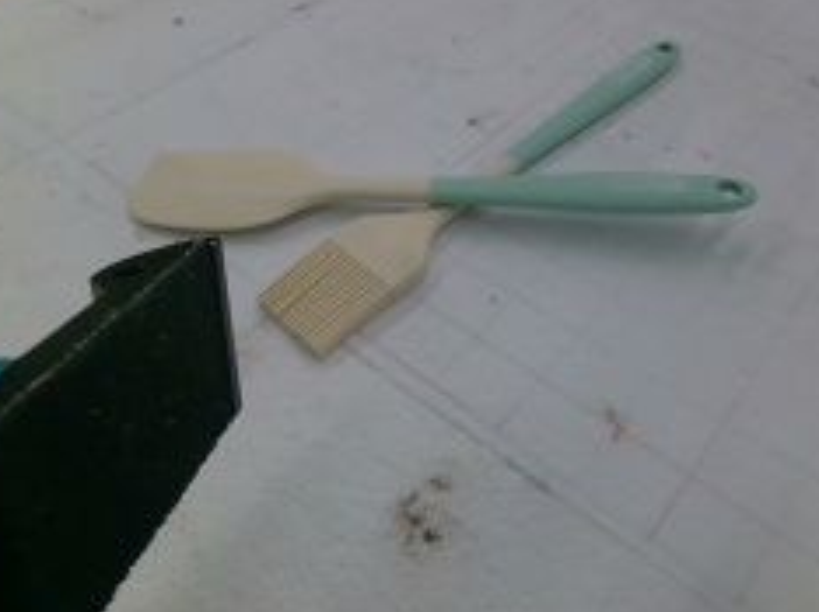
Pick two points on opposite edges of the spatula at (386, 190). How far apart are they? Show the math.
True span ~ 21.1 cm
Endpoints: (134, 190), (754, 190)
Span in pixels = 754 - 134 = 620 px
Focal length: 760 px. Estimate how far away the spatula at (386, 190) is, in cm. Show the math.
Depth = focal length * true span / span in pixels = 760 * 21.1 / 620 = 25.9 cm
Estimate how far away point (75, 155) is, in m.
0.279
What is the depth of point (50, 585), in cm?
6.2
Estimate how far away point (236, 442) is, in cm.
19.9
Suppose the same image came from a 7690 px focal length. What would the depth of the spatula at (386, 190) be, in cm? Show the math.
Depth = focal length * true span / span in pixels = 7690 * 21.1 / 620 = 261.7 cm
